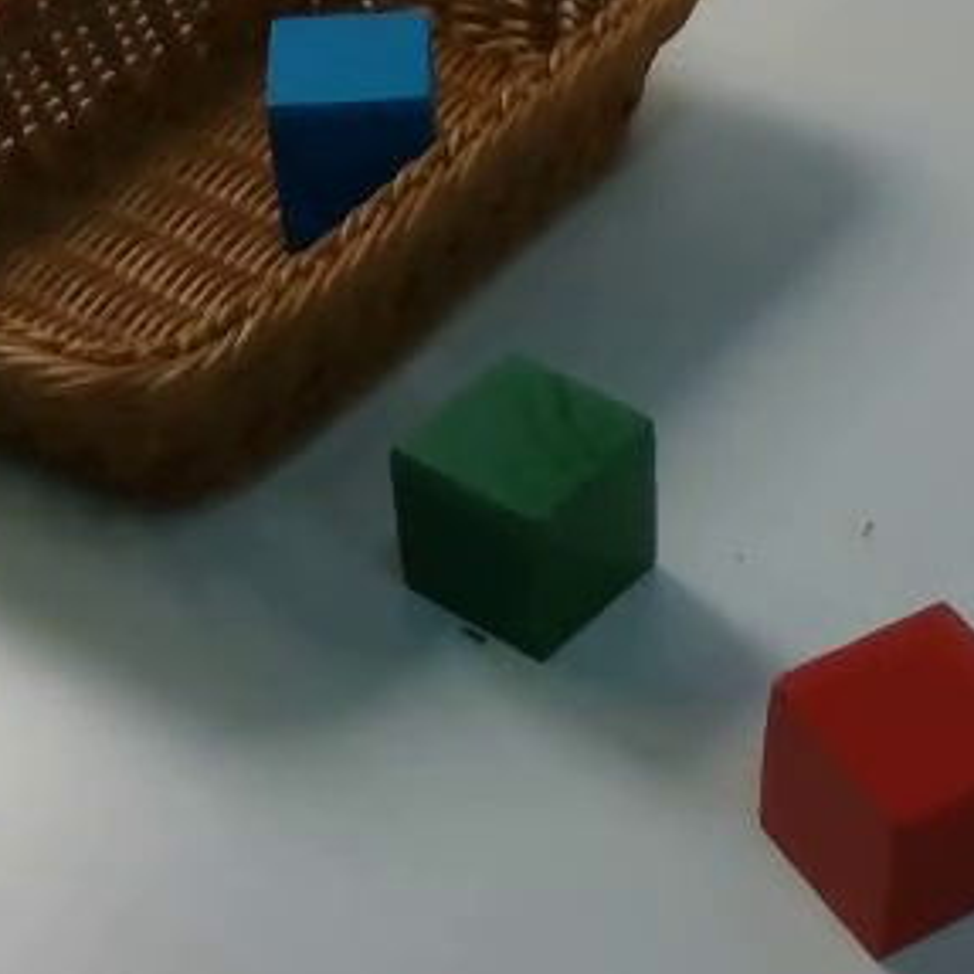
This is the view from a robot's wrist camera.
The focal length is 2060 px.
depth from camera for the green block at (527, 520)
50.4 centimetres
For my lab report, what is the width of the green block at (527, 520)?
7.3 centimetres
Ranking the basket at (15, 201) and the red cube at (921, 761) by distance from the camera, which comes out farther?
The basket
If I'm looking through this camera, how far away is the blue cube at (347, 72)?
61.3 centimetres
